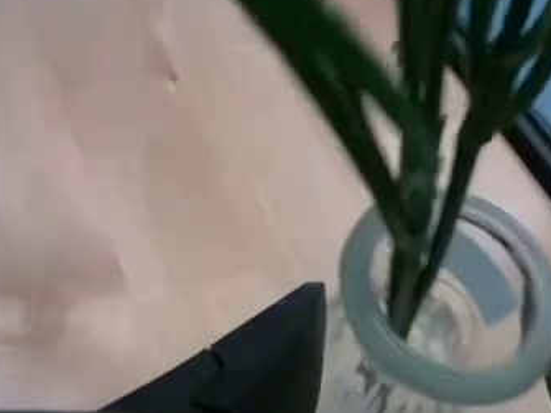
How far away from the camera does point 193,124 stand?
0.242 m

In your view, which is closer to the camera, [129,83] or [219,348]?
[219,348]

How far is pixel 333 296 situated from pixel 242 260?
0.122 ft

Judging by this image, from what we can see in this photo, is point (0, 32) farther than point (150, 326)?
Yes

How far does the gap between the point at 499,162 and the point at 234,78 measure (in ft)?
0.446

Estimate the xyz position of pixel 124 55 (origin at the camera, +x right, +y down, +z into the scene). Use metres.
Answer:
(-0.068, -0.069, 0.259)

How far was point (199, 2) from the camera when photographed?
28.6 centimetres

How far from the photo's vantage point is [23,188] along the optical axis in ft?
0.705

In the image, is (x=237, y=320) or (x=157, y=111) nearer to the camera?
(x=237, y=320)

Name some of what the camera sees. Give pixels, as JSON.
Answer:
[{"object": "small glass vase", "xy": [451, 313]}]

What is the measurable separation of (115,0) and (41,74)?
0.059 metres

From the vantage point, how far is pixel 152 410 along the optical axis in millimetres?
60

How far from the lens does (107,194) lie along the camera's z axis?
0.712ft

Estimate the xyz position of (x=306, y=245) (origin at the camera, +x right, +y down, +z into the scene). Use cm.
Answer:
(1.3, 1.6, 21.4)

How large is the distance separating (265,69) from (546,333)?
0.206 m

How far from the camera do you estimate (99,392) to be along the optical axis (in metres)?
0.178

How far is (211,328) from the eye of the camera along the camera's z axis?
0.192m

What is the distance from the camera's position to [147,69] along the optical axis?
0.837 feet
